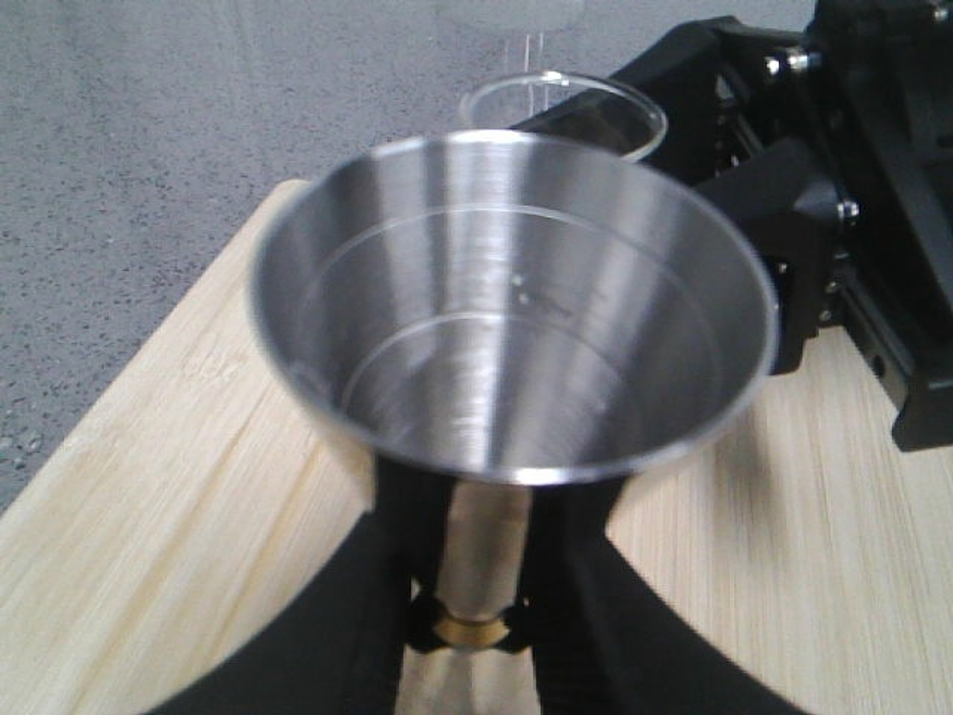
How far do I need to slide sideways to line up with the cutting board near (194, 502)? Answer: left: 7.6 centimetres
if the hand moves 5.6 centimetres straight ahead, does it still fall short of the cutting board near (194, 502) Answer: yes
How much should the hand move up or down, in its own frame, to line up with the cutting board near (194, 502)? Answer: down: 4.3 centimetres
